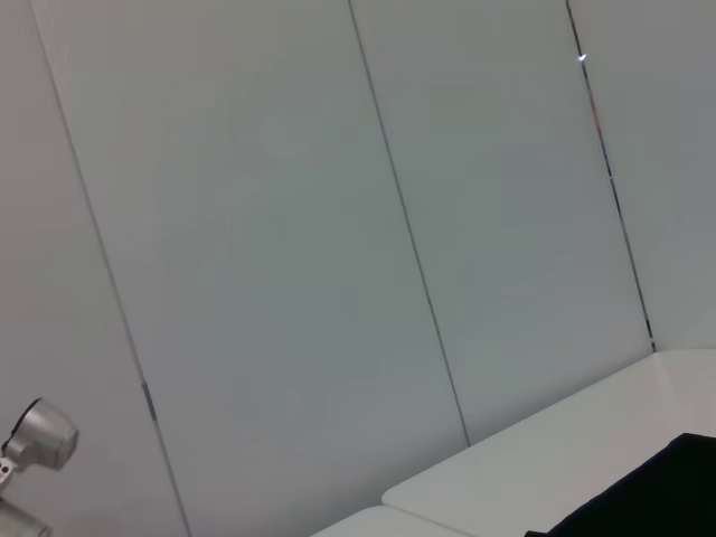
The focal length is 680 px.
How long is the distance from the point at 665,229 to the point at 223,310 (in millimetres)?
698

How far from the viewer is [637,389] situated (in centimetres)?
98.0

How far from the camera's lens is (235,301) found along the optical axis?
2.755 feet

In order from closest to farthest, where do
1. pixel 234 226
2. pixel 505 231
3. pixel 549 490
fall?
pixel 549 490
pixel 234 226
pixel 505 231

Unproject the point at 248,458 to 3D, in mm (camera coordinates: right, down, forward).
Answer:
(-142, 230, 836)

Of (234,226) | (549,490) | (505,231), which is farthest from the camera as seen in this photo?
(505,231)

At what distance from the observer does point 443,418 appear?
0.96m

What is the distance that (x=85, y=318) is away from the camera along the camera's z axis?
76.5 centimetres

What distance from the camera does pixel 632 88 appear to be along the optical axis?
1.05m

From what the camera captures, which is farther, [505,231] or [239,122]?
[505,231]

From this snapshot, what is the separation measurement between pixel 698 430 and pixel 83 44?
830mm

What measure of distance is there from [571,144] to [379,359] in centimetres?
47.7

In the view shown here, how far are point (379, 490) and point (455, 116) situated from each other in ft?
1.77

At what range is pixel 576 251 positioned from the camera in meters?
1.08

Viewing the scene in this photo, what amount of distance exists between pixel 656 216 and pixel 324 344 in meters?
0.58

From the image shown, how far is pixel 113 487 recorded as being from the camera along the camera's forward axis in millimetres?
770

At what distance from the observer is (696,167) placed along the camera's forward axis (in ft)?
3.31

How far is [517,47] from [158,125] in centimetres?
56.4

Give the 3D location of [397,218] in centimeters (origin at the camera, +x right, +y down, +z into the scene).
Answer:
(4.6, -7.4, 94.5)

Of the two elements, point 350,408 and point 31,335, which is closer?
point 31,335

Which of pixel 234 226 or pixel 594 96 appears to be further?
pixel 594 96

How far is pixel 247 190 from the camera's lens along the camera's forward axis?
854 mm

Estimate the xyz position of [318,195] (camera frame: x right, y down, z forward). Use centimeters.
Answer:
(-6.1, -10.1, 89.6)
